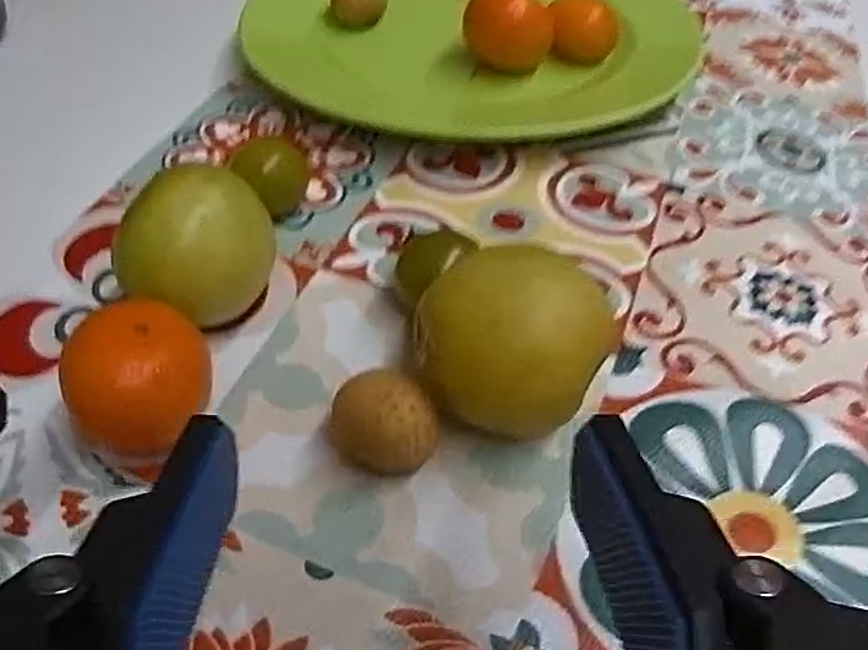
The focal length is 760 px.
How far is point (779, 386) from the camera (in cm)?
20.1
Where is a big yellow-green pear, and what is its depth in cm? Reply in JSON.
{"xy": [513, 340], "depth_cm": 17.1}
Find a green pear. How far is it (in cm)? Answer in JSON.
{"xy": [195, 246], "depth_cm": 19.9}
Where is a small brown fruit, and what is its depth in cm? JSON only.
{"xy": [385, 422], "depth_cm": 17.5}
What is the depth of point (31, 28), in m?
0.400
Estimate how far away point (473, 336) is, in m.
0.174
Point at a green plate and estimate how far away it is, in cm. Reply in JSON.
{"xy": [394, 83], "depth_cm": 31.9}
